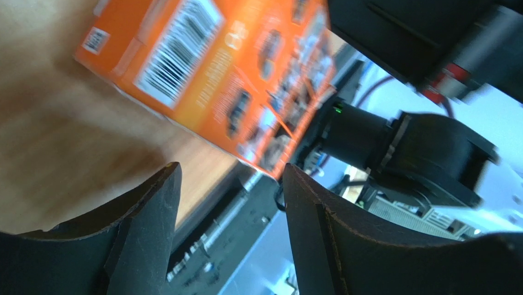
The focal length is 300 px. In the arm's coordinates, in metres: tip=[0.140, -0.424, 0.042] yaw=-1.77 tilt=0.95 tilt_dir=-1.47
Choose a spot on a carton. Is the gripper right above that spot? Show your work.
Carton: pixel (211, 67)
Going straight down, the gripper lands at: (190, 148)
Error right in the image: about -0.012 m (measured in the arm's xy plane; from this camera angle, the point appears right of the landing spot)
Error up in the image: about 0.059 m
Image right, in the arm's axes = (cos(yaw), sin(yaw)) = (cos(-1.77), sin(-1.77)) = (-0.198, -0.980)
Image up, in the arm's axes = (-sin(yaw), cos(yaw)) = (0.980, -0.198)
Move = error right * image right + error up * image up = -0.012 * (-0.198, -0.980) + 0.059 * (0.980, -0.198) = (0.060, 0.000) m
New position = tip + move = (0.140, -0.424) + (0.060, 0.000) = (0.200, -0.424) m
Distance to move = sqrt(0.060^2 + 0.000^2) = 0.060 m
Lined up (within 0.02 m)? 0.060 >= 0.02, so no
